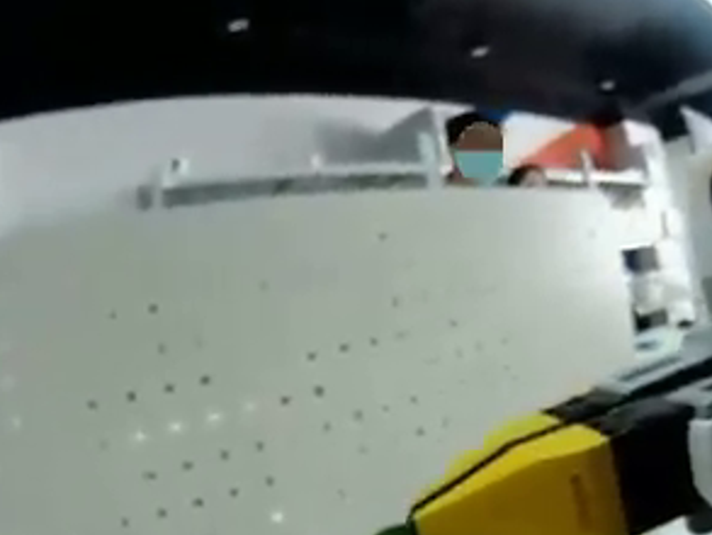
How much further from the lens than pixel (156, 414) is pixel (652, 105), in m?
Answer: 3.93m
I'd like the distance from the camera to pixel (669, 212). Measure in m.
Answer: 4.25m
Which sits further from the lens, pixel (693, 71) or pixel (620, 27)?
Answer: Pixel (693, 71)
